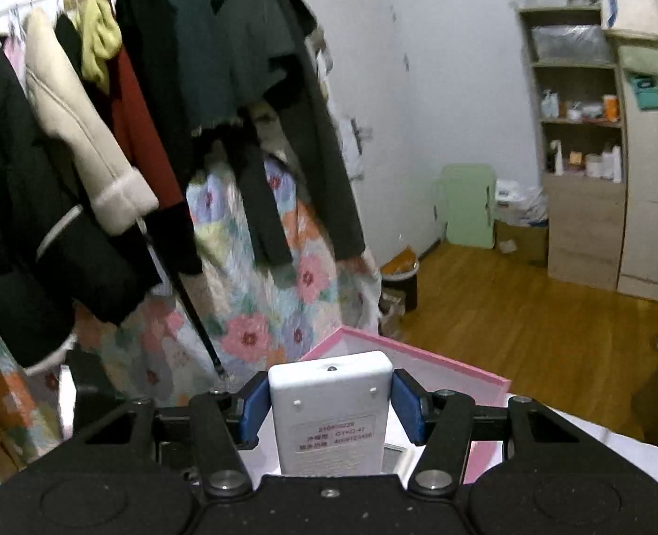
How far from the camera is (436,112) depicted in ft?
6.82

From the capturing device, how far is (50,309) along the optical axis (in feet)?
1.57

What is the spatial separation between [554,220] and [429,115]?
3.478ft

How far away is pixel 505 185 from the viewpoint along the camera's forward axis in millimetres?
1875

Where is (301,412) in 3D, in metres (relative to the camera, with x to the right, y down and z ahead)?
(-0.010, 0.053, 0.121)

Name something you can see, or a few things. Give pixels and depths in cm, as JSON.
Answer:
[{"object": "pink box", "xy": [409, 352], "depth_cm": 32.7}]

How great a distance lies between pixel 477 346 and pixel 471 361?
0.10m

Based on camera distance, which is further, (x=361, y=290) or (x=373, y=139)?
(x=373, y=139)

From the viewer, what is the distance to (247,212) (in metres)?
1.00

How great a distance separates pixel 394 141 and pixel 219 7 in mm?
1407

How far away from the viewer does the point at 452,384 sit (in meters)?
0.30

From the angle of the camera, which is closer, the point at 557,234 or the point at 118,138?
the point at 118,138

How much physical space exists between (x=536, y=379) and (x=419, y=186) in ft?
4.69

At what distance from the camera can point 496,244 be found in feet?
7.04

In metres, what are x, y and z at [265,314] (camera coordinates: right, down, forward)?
(-0.182, 0.134, 0.992)

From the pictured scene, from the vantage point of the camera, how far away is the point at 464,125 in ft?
6.54

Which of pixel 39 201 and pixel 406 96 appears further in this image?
pixel 406 96

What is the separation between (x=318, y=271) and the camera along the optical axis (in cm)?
118.1
